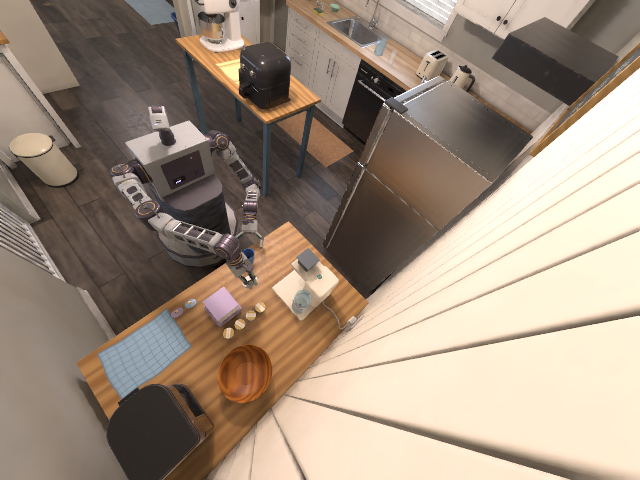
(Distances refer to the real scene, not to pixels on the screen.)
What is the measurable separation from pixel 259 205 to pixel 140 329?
1569 millimetres

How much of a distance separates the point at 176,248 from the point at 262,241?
0.891 meters

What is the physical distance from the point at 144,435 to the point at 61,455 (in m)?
0.260

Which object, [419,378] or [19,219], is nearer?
[419,378]

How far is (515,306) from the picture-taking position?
0.207 meters

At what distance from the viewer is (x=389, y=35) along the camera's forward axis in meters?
2.855

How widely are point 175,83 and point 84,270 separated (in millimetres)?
2476

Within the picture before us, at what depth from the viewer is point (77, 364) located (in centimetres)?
105.0

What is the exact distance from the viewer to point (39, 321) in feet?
3.688

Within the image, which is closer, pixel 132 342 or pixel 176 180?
pixel 132 342

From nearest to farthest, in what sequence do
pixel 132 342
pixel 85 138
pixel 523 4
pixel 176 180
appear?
pixel 132 342 < pixel 176 180 < pixel 523 4 < pixel 85 138

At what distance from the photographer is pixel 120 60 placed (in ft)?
10.403

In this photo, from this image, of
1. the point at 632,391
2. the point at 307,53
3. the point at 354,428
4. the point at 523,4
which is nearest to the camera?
the point at 632,391

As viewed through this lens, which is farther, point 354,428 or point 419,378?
point 354,428

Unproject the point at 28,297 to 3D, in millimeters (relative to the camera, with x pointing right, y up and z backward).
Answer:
(-1330, -262, -1176)

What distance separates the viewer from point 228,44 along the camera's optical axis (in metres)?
2.111

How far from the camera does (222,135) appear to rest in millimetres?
1476

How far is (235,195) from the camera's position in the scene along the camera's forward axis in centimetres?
252.3

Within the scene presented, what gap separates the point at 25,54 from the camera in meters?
2.408

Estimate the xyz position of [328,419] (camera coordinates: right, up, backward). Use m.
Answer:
(0.012, -0.253, -0.363)

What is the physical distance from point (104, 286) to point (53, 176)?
106.5 cm

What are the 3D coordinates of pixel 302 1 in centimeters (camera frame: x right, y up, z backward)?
(-19.6, 266.7, -288.2)

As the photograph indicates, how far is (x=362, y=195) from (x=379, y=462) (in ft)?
5.014
